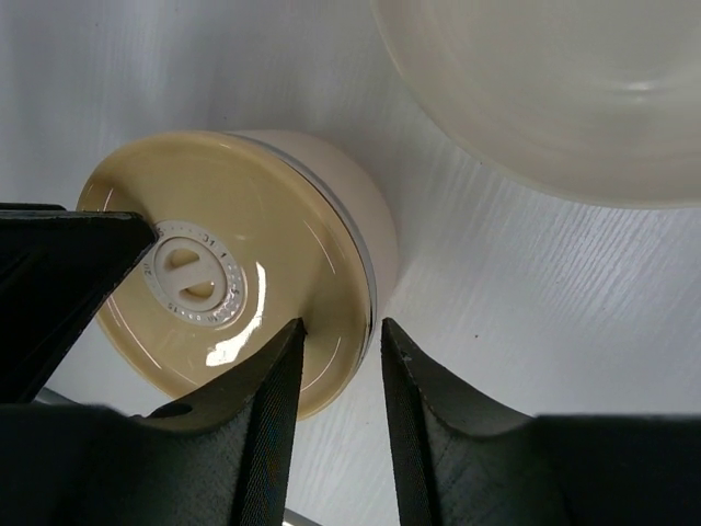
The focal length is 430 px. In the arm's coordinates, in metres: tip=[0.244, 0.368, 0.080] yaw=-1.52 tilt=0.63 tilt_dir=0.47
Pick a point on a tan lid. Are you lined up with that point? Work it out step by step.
Tan lid: at (254, 252)
Going straight down, the gripper lands at: (339, 324)
Offset right in the image ≈ -0.029 m
Offset up in the image ≈ 0.024 m
Image right, in the arm's axes = (cos(yaw), sin(yaw)) = (cos(-1.52), sin(-1.52)) = (0.051, -0.999)
Image up, in the arm's axes = (-sin(yaw), cos(yaw)) = (0.999, 0.051)
Move = offset right · image right + offset up · image up = -0.029 · (0.051, -0.999) + 0.024 · (0.999, 0.051) = (0.022, 0.030) m
Goal = tip + move = (0.244, 0.368) + (0.022, 0.030) = (0.266, 0.398) m
Distance to move = √(0.022² + 0.030²) = 0.037 m
Lined up (within 0.02 m)? 0.037 ≥ 0.02, so no
